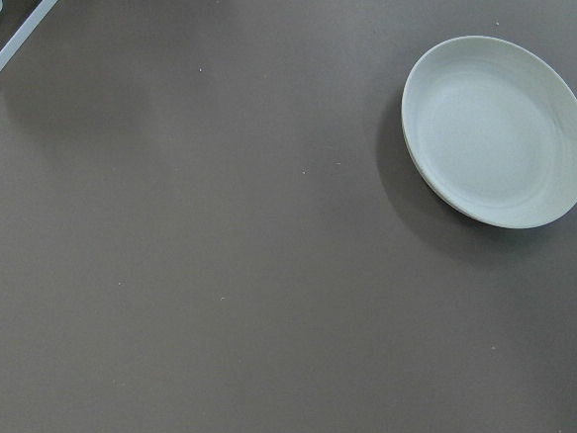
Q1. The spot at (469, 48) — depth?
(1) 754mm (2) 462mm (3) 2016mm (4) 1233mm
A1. 2

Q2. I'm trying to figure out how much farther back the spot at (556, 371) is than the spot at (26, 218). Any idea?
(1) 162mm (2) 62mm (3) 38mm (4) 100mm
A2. 2

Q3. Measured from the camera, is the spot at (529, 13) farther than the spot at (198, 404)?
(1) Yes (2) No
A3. 1

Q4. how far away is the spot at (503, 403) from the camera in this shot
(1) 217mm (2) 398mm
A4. 2

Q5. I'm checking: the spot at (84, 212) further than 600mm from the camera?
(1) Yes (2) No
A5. 2

